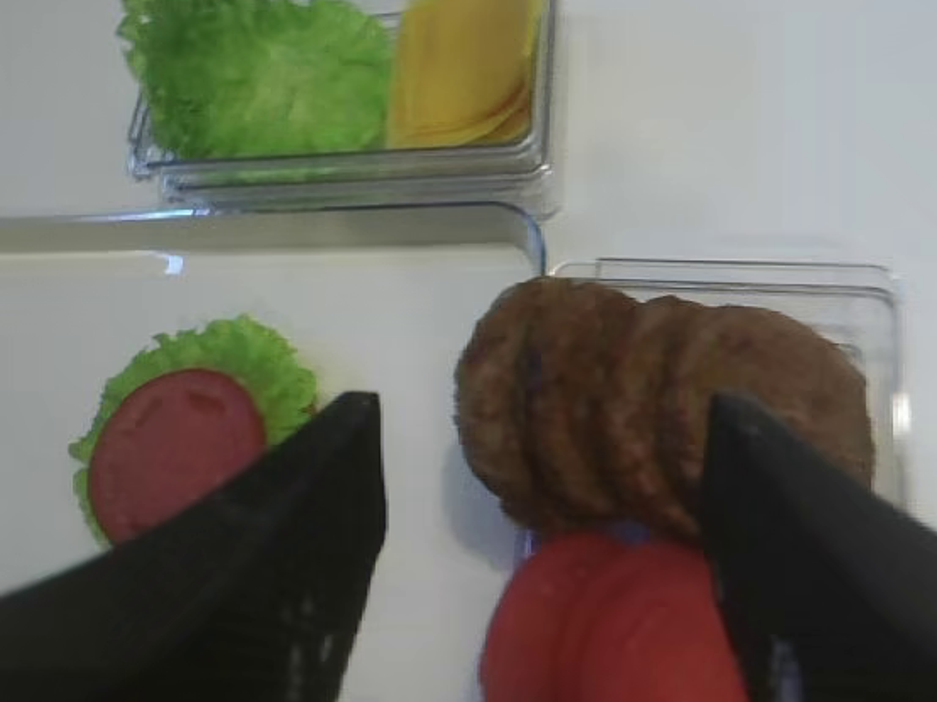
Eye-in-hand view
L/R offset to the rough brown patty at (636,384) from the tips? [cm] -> right 3.5 cm
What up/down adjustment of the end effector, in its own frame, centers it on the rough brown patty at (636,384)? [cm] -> down 7.7 cm
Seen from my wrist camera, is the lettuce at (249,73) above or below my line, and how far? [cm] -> up 1.2 cm
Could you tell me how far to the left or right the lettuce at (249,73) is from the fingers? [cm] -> left 14.7 cm
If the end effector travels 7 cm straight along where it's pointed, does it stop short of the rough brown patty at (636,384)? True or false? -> true
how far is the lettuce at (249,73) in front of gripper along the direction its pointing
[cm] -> roughly 32.5 cm
